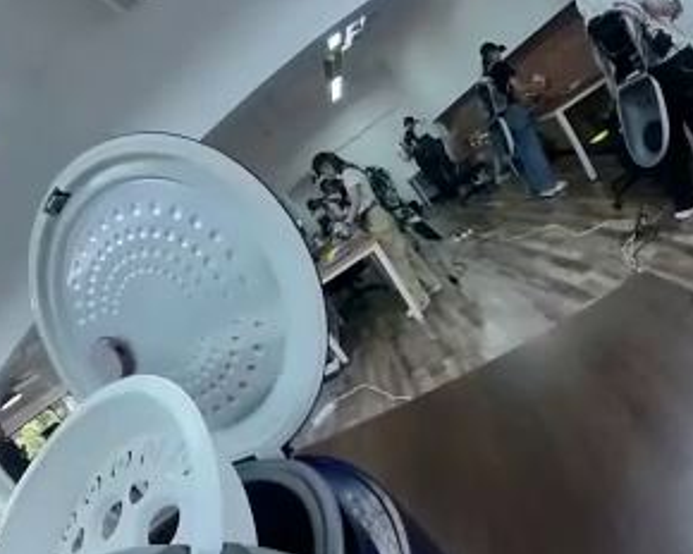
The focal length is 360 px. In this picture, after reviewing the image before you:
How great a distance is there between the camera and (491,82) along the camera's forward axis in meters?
3.858

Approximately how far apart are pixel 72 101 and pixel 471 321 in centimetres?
374.8

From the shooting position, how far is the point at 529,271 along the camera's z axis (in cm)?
257.2

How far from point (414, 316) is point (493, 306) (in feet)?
2.853

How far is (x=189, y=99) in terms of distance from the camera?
109.11 inches

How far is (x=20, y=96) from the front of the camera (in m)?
2.233

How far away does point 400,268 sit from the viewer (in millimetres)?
3302

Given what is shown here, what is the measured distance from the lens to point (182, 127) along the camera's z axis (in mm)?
2825

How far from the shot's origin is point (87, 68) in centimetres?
262.4

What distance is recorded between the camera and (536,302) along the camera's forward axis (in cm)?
211.8

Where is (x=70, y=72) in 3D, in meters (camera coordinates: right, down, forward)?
(-2.212, -2.019, 2.533)

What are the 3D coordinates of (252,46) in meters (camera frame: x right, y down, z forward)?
(-0.600, -1.838, 2.699)

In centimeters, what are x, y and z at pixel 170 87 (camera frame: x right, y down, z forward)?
(-131.9, -167.3, 274.9)

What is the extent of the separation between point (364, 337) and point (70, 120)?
3474 millimetres

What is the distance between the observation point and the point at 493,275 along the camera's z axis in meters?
2.927
